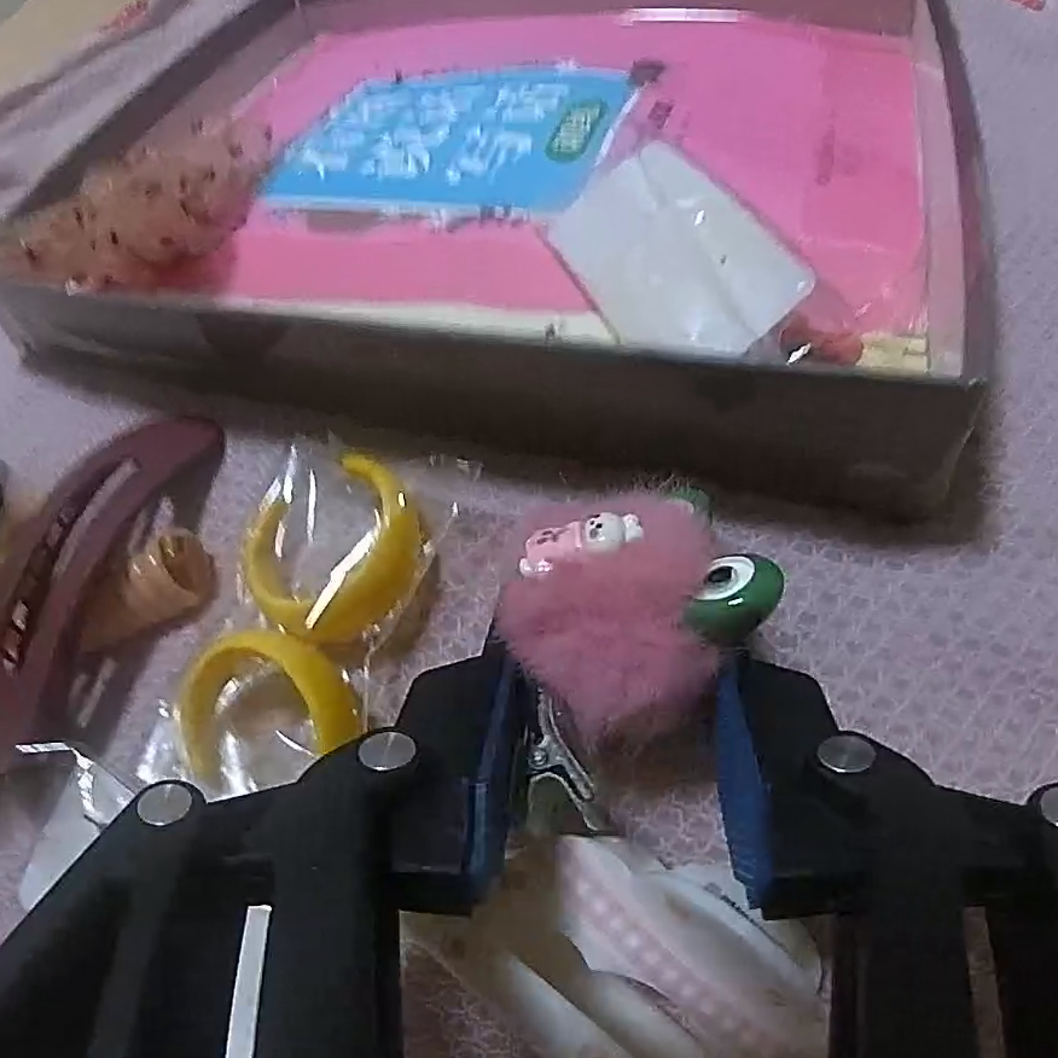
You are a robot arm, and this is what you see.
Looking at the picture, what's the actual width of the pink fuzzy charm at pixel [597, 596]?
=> Roughly 27 mm.
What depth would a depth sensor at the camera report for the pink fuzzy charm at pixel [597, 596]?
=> Roughly 103 mm.
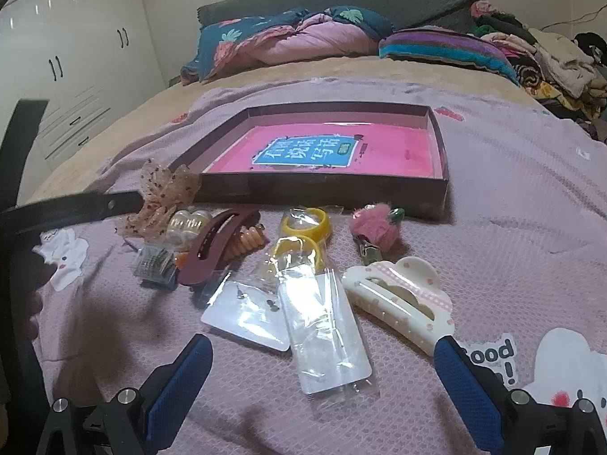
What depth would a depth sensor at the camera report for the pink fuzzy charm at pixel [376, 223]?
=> Roughly 184 mm.
